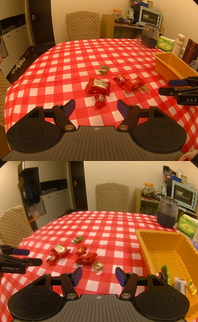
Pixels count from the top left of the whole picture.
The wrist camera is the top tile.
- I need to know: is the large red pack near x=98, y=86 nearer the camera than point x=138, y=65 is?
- yep
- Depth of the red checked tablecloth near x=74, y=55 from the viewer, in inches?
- 15.8 in
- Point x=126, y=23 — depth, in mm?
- 1000 mm
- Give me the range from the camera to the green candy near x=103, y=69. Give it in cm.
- 30.5 cm
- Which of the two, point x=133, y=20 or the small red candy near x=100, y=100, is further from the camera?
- point x=133, y=20
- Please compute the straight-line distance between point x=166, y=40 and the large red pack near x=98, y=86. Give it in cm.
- 67.8 cm
